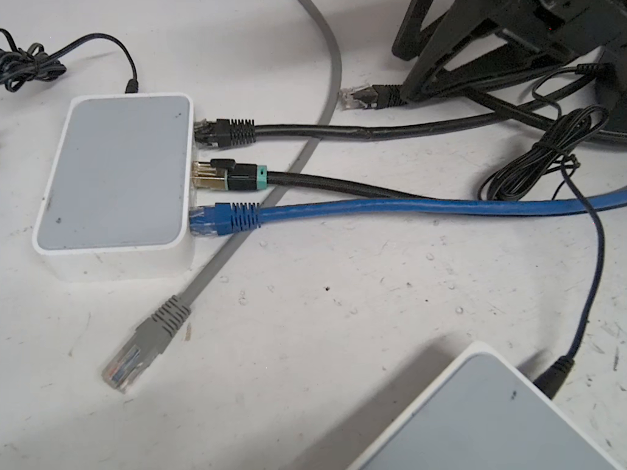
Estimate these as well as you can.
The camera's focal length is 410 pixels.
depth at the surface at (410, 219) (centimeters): 23
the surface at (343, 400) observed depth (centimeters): 17
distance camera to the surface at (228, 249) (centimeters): 20
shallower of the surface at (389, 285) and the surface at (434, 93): surface at (389, 285)
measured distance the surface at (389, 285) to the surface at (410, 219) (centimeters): 4
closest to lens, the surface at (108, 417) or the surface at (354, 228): surface at (108, 417)
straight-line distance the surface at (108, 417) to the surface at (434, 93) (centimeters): 24
